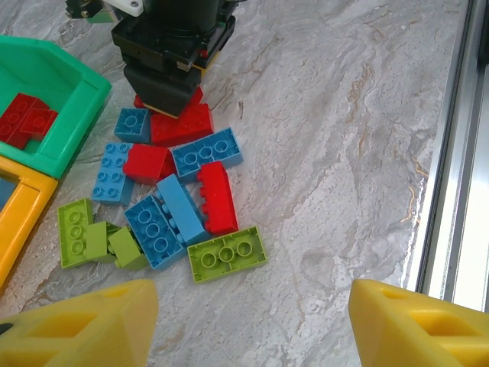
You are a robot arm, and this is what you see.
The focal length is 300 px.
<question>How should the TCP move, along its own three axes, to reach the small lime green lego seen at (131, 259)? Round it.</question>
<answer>10 centimetres left, 10 centimetres down, 13 centimetres forward</answer>
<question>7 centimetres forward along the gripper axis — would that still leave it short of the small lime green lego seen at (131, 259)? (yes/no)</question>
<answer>Yes</answer>
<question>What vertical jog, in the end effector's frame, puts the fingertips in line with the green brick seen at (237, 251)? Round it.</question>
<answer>9 centimetres down</answer>
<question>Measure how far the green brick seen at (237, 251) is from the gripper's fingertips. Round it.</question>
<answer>17 centimetres</answer>
